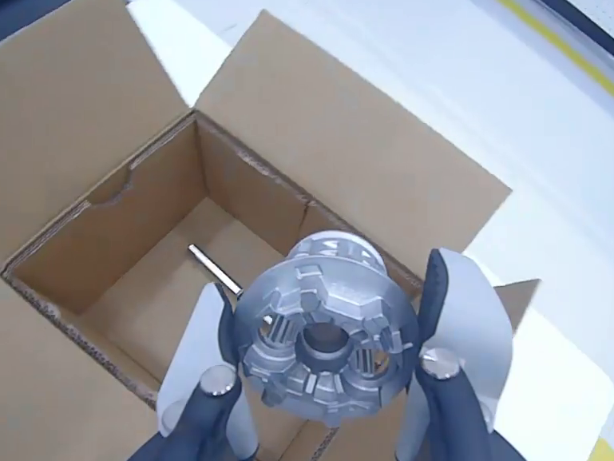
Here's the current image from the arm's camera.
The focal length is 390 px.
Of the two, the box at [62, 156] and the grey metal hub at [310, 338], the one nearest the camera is the grey metal hub.
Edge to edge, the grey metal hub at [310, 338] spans 54 millimetres.
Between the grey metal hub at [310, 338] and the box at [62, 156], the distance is 316 millimetres.
